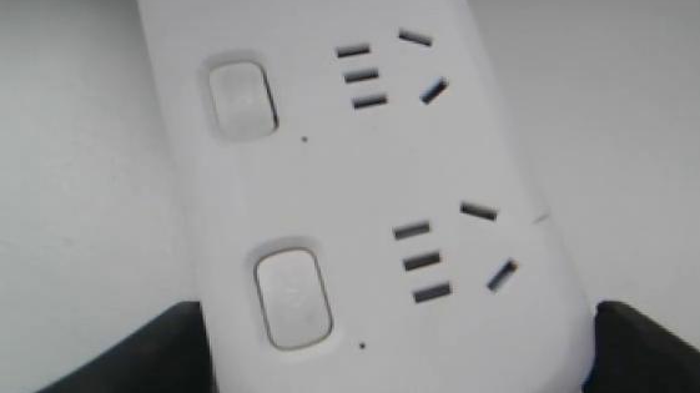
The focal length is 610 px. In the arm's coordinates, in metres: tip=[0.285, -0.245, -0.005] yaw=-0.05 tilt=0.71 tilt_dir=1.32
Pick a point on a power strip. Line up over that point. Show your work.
Power strip: pixel (397, 313)
Where the gripper would land: (405, 371)
Offset right in the picture ≈ -0.005 m
Offset up in the picture ≈ 0.008 m
Picture right, in the arm's axes = (cos(yaw), sin(yaw)) = (cos(-0.05), sin(-0.05)) = (0.999, -0.050)
Picture up, in the arm's axes = (-sin(yaw), cos(yaw)) = (0.050, 0.999)
Move = offset right · picture right + offset up · picture up = -0.005 · (0.999, -0.050) + 0.008 · (0.050, 0.999) = (-0.005, 0.008) m
New position = tip + move = (0.285, -0.245) + (-0.005, 0.008) = (0.280, -0.237) m
Length of the move = √((-0.005)² + 0.008²) = 0.009 m
Lined up before the move (within 0.02 m)? 0.009 < 0.02, so yes
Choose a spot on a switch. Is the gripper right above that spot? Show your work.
Switch: pixel (290, 278)
Where the gripper would land: (405, 371)
Offset right in the picture ≈ -0.024 m
Offset up in the picture ≈ 0.013 m
Picture right, in the arm's axes = (cos(yaw), sin(yaw)) = (cos(-0.05), sin(-0.05)) = (0.999, -0.050)
Picture up, in the arm's axes = (-sin(yaw), cos(yaw)) = (0.050, 0.999)
Move = offset right · picture right + offset up · picture up = -0.024 · (0.999, -0.050) + 0.013 · (0.050, 0.999) = (-0.023, 0.014) m
New position = tip + move = (0.285, -0.245) + (-0.023, 0.014) = (0.262, -0.231) m
Length of the move = √((-0.023)² + 0.014²) = 0.027 m
Lined up (within 0.02 m)? 0.027 ≥ 0.02, so no
